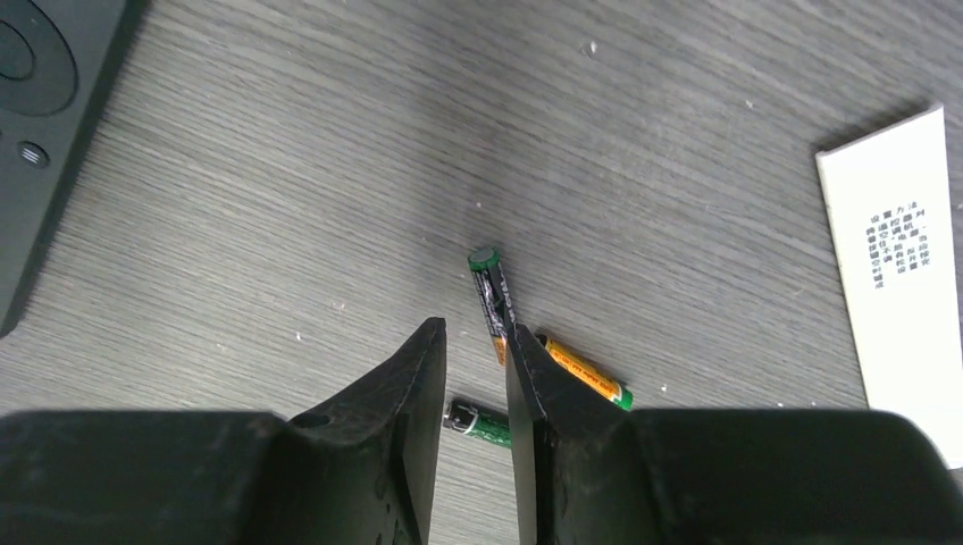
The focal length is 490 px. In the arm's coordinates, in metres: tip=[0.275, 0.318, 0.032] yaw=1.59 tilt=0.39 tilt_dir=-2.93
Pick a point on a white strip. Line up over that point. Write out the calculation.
White strip: pixel (884, 178)
Spot straight below the gripper: (477, 307)
Offset right in the picture ≈ 0.110 m
Offset up in the picture ≈ 0.047 m
Picture right, in the arm's axes = (cos(yaw), sin(yaw)) = (cos(1.59), sin(1.59)) = (-0.019, 1.000)
Picture up, in the arm's axes = (-sin(yaw), cos(yaw)) = (-1.000, -0.019)
Move = offset right × picture right + offset up × picture up = 0.110 × (-0.019, 1.000) + 0.047 × (-1.000, -0.019) = (-0.049, 0.109) m
New position = tip + move = (0.275, 0.318) + (-0.049, 0.109) = (0.226, 0.427) m
Distance to move = √((-0.049)² + 0.109²) = 0.120 m
Lined up already (within 0.02 m)? 0.120 ≥ 0.02, so no
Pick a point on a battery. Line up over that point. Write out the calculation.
Battery: pixel (479, 422)
Spot straight below the gripper: (477, 307)
Offset right in the picture ≈ 0.000 m
Offset up in the picture ≈ -0.053 m
Picture right, in the arm's axes = (cos(yaw), sin(yaw)) = (cos(1.59), sin(1.59)) = (-0.019, 1.000)
Picture up, in the arm's axes = (-sin(yaw), cos(yaw)) = (-1.000, -0.019)
Move = offset right × picture right + offset up × picture up = 0.000 × (-0.019, 1.000) + (-0.053) × (-1.000, -0.019) = (0.053, 0.001) m
New position = tip + move = (0.275, 0.318) + (0.053, 0.001) = (0.328, 0.319) m
Distance to move = √(0.053² + 0.001²) = 0.053 m
Lined up already (within 0.02 m)? 0.053 ≥ 0.02, so no
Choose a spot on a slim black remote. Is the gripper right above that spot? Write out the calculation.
Slim black remote: pixel (65, 36)
Spot straight below the gripper: (477, 307)
Offset right in the picture ≈ -0.100 m
Offset up in the picture ≈ 0.080 m
Picture right, in the arm's axes = (cos(yaw), sin(yaw)) = (cos(1.59), sin(1.59)) = (-0.019, 1.000)
Picture up, in the arm's axes = (-sin(yaw), cos(yaw)) = (-1.000, -0.019)
Move = offset right × picture right + offset up × picture up = -0.100 × (-0.019, 1.000) + 0.080 × (-1.000, -0.019) = (-0.078, -0.102) m
New position = tip + move = (0.275, 0.318) + (-0.078, -0.102) = (0.197, 0.216) m
Distance to move = √((-0.078)² + (-0.102)²) = 0.128 m
Lined up (within 0.02 m)? 0.128 ≥ 0.02, so no
